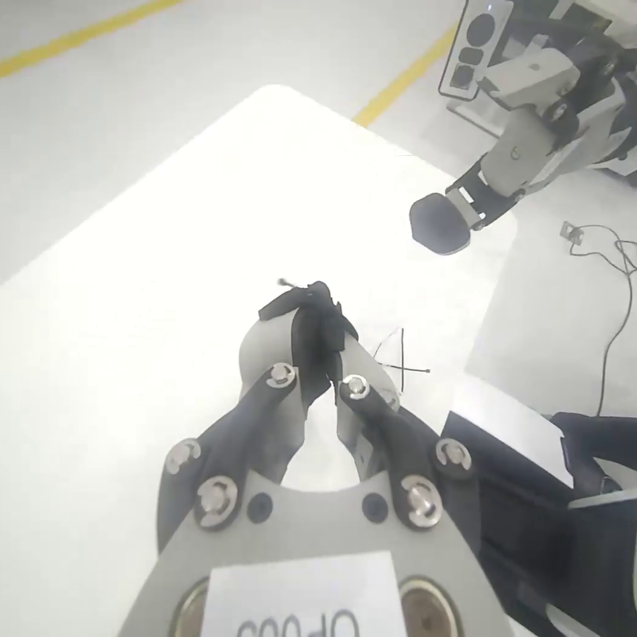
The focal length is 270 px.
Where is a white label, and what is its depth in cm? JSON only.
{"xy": [301, 593], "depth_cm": 4.8}
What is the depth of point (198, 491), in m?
0.061
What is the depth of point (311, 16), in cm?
183.5
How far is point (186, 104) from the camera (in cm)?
143.0
